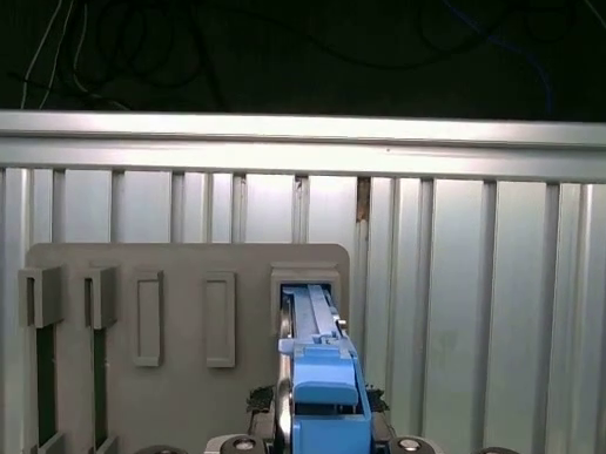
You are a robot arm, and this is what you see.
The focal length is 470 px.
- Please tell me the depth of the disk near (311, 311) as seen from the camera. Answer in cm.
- 19.9 cm
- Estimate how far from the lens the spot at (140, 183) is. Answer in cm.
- 29.7 cm
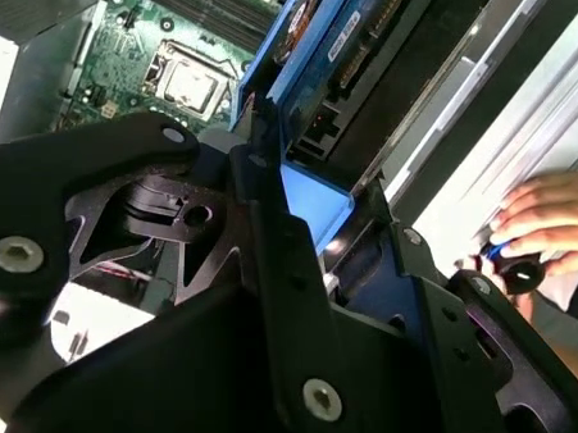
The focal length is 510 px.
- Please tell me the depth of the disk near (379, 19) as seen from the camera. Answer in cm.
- 12.0 cm
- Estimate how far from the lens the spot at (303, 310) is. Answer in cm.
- 7.9 cm
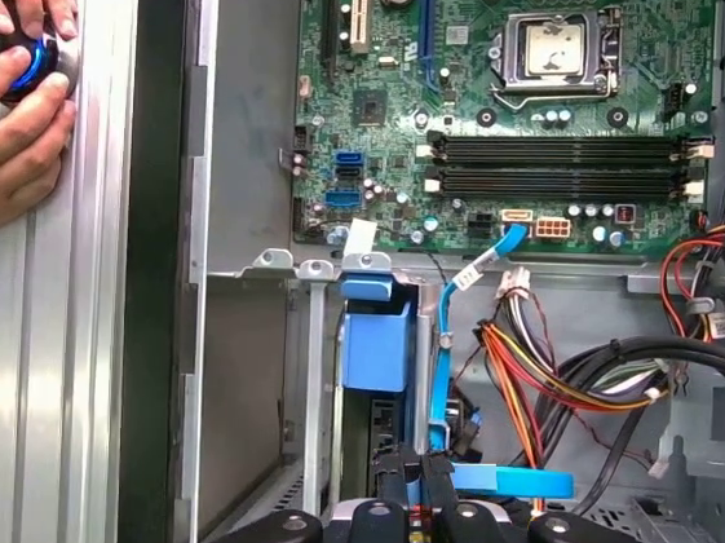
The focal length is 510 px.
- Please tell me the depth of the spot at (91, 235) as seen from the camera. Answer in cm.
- 38.0 cm
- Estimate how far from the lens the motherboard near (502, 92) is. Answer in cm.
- 30.7 cm
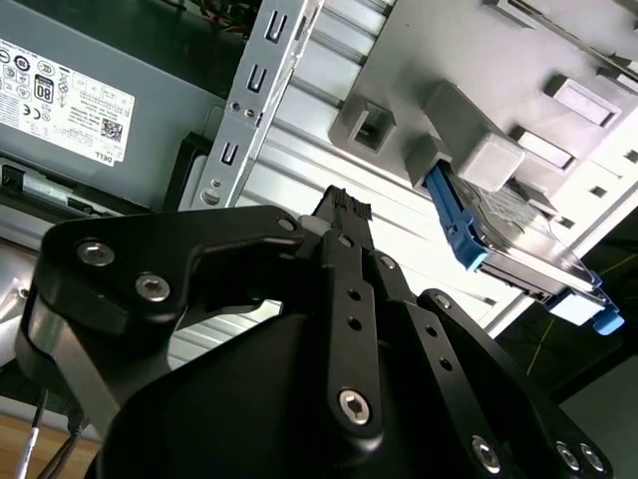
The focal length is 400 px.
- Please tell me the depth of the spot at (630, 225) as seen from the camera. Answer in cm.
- 124.3 cm
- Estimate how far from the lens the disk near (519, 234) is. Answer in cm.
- 26.0 cm
